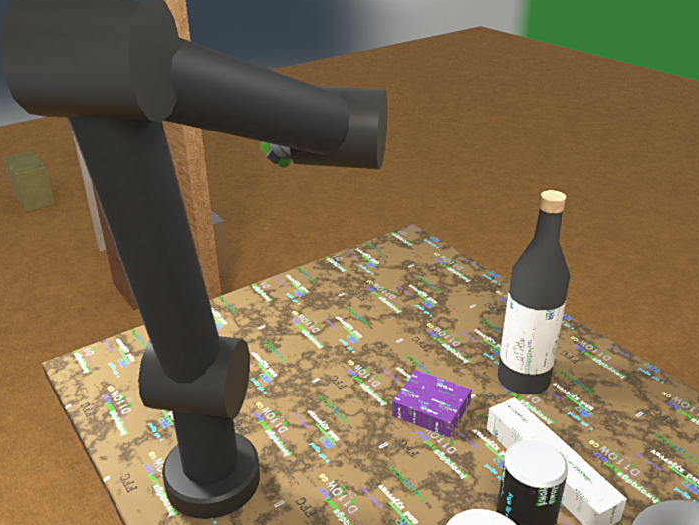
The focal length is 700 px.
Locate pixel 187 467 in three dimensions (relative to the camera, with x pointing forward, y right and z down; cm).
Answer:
(82.5, -19.3, 24.5)

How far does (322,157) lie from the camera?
0.77 metres

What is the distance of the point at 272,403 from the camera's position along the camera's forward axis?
100.0 centimetres

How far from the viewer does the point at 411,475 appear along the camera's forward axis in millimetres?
889

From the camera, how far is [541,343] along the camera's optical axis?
3.170 feet

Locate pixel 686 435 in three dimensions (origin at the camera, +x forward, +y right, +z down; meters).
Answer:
(0.948, 0.452, 0.233)

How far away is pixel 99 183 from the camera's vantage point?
0.56 metres

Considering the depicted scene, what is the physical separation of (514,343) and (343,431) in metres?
0.27

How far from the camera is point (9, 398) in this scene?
7.537 ft

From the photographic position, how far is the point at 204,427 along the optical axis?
78.4 centimetres

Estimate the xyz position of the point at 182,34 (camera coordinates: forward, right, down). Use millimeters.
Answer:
(2102, -508, -694)

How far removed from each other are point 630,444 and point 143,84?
776 mm

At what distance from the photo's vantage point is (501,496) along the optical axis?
0.77 meters

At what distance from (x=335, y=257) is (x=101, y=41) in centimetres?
90.1

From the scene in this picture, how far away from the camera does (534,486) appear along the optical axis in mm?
726
